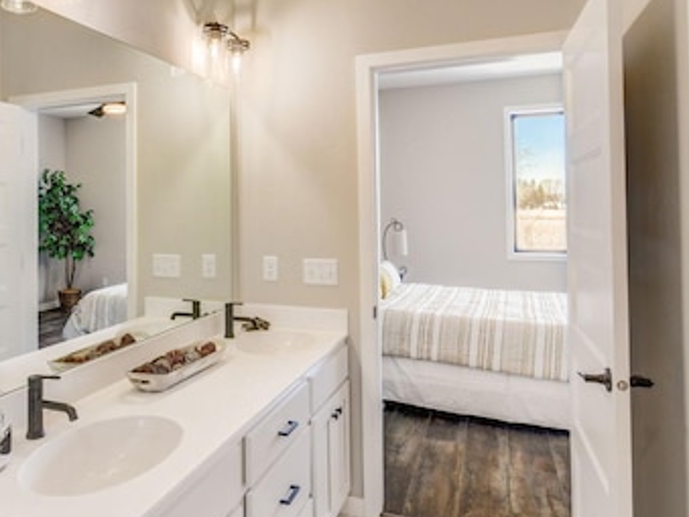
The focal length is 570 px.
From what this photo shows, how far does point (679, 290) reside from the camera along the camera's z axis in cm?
175

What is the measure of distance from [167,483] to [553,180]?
17.7ft

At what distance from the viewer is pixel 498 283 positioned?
6.14 metres

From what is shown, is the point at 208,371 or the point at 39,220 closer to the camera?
the point at 39,220

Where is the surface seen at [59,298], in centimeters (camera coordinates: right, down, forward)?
(-85, 12, 160)

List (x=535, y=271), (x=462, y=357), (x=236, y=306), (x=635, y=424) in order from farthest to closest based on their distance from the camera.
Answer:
(x=535, y=271), (x=462, y=357), (x=236, y=306), (x=635, y=424)

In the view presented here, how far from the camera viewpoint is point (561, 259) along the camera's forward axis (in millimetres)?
5948

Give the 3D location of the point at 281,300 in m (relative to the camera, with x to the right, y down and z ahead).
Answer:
(-0.31, 0.19, 2.73)

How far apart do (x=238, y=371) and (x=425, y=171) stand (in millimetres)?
4563

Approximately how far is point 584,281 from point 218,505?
4.68ft

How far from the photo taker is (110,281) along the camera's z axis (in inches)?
72.2

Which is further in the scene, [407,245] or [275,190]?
[407,245]

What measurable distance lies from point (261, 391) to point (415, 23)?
169cm

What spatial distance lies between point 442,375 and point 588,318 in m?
1.89

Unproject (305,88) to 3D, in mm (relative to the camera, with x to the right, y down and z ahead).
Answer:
(-187, -788, 2615)

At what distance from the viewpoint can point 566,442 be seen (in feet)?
12.3

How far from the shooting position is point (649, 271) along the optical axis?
2.06 m

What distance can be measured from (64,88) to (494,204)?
5055mm

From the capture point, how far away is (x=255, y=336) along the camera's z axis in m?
2.59

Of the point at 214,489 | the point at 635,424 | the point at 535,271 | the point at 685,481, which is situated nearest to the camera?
the point at 214,489

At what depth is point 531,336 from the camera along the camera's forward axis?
3770 mm

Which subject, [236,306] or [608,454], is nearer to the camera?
[608,454]

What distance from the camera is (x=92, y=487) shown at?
1.46 meters
